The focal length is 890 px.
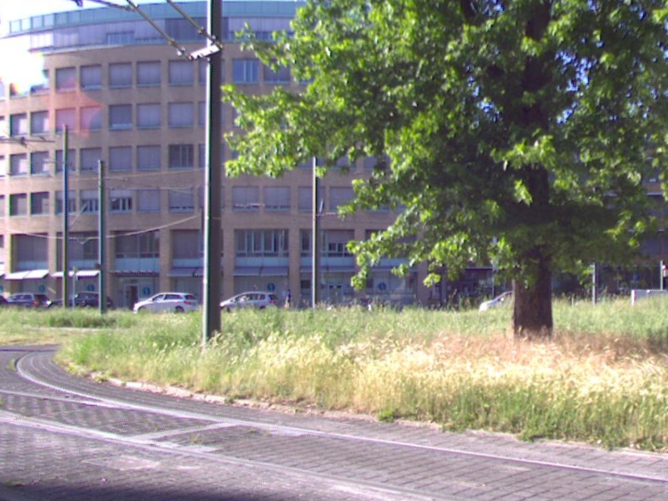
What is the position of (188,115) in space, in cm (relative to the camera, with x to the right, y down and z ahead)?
(-1197, -1102, 7779)

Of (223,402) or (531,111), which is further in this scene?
(531,111)

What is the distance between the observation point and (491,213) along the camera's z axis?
10742 millimetres

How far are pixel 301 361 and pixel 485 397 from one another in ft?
10.6

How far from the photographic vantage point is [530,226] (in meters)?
10.8

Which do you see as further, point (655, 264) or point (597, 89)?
point (655, 264)

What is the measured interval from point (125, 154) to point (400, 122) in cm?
7026

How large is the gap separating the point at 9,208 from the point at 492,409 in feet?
268

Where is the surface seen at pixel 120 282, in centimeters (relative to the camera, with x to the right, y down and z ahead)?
(-1800, 269, 7905)

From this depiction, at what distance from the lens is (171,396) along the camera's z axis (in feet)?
41.3

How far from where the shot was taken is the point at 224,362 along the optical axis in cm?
1344

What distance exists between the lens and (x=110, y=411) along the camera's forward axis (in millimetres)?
10986

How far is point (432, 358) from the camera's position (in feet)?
35.8

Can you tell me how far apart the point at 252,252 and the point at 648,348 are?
6750cm

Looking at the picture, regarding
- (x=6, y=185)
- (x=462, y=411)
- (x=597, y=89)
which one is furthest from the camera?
(x=6, y=185)

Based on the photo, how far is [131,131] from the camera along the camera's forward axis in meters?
78.9

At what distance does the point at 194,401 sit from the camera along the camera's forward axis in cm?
1202

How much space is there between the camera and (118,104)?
79.3 meters

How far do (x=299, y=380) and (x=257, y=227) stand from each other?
65.0 meters

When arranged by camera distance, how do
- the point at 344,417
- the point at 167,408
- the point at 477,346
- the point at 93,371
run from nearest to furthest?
the point at 344,417
the point at 167,408
the point at 477,346
the point at 93,371

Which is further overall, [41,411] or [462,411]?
[41,411]

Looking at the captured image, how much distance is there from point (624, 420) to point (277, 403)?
4.45 m

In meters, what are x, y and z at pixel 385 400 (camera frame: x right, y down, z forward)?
(0.60, 1.66, 10.01)
